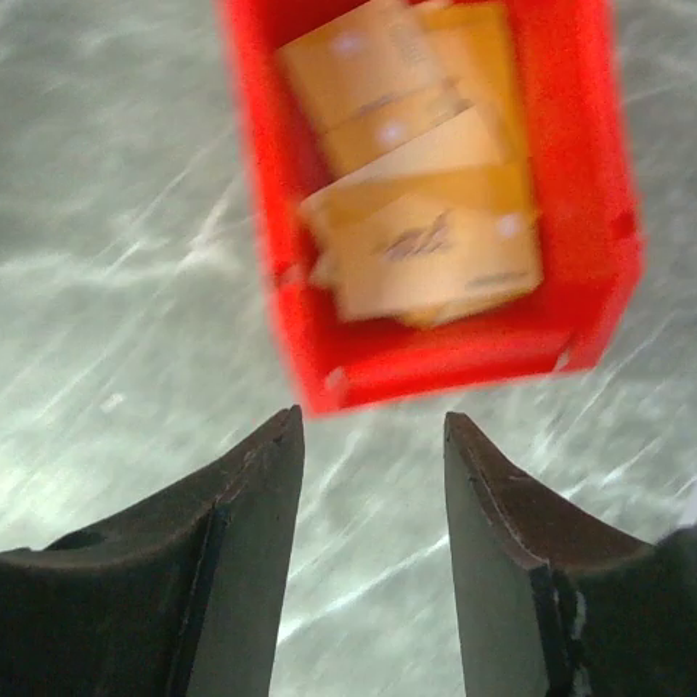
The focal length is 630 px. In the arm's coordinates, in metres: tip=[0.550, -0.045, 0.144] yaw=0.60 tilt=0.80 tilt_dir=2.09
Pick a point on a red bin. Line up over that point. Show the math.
Red bin: at (359, 362)
Spot straight below the gripper: (361, 378)
Offset right in the picture ~ -0.001 m
Offset up in the picture ~ 0.006 m
Picture right, in the arm's axes = (cos(yaw), sin(yaw)) = (cos(0.60), sin(0.60)) = (0.825, 0.565)
Picture up, in the arm's axes = (-sin(yaw), cos(yaw)) = (-0.565, 0.825)
Move = offset right * picture right + offset up * picture up = -0.001 * (0.825, 0.565) + 0.006 * (-0.565, 0.825) = (-0.004, 0.004) m
New position = tip + move = (0.550, -0.045) + (-0.004, 0.004) = (0.546, -0.041) m
Length of the move = sqrt((-0.004)**2 + 0.004**2) = 0.006 m
Lined up already (within 0.02 m)? 0.006 < 0.02, so yes
